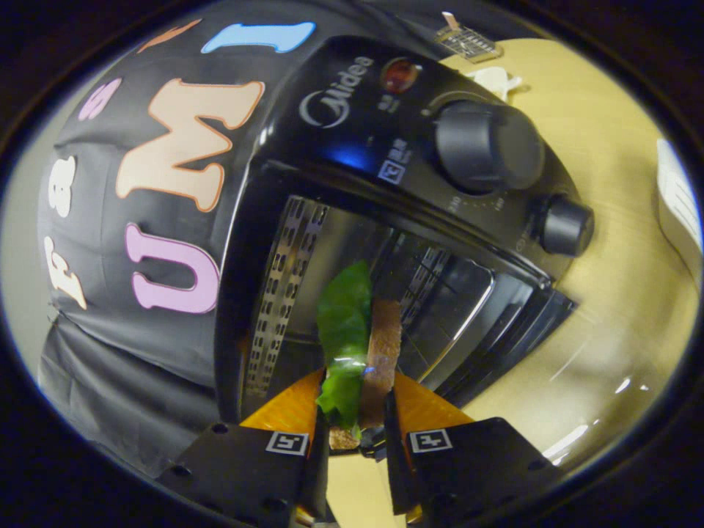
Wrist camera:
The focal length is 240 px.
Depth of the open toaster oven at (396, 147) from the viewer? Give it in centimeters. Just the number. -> 6.3
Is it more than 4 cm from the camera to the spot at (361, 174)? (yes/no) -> Yes.
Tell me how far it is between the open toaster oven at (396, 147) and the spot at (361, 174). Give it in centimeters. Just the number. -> 1.5
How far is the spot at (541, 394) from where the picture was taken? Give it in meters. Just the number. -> 0.107
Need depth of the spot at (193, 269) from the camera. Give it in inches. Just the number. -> 21.2
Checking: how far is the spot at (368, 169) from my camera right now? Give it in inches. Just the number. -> 2.6
